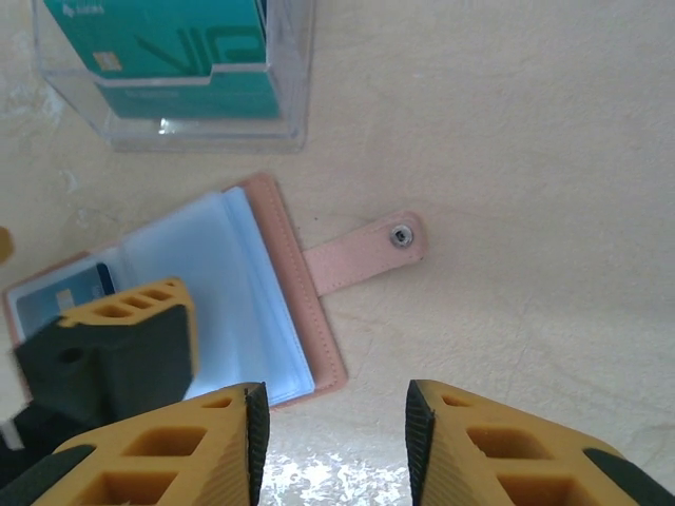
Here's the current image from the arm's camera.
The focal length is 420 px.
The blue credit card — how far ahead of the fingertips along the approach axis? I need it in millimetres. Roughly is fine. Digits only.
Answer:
105
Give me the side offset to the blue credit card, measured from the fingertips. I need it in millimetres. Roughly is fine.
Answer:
153 left
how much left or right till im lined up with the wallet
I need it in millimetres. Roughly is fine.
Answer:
38 left
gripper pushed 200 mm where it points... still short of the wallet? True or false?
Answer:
false
